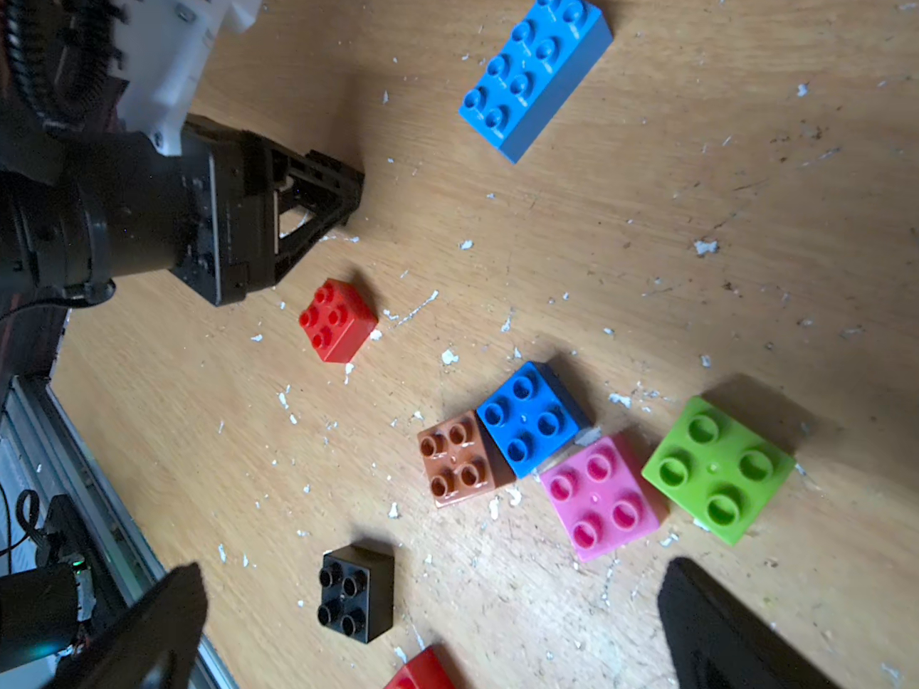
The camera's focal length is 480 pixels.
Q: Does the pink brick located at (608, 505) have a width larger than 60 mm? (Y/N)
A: N
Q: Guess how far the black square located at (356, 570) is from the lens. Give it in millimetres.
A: Looks like 228 mm.
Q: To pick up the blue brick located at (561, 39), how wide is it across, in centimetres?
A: 3.5 cm, roughly.
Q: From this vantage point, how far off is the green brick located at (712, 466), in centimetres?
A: The camera is 15.2 cm from the green brick located at (712, 466).
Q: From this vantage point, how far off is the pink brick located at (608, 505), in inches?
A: Somewhere near 6.6 in.
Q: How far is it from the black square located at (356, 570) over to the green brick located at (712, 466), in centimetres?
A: That's roughly 16.0 cm.
